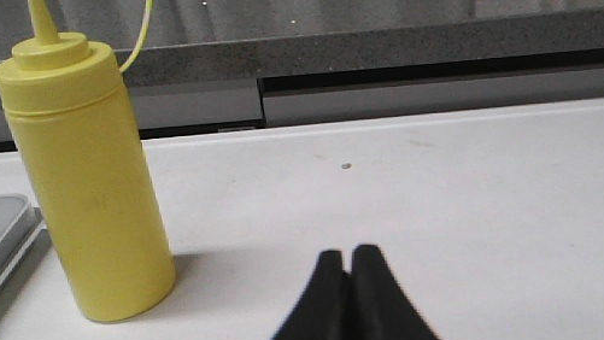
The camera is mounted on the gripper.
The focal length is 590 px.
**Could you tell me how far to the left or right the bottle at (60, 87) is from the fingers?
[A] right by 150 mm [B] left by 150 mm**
B

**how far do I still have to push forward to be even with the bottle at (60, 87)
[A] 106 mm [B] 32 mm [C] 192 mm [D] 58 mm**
C

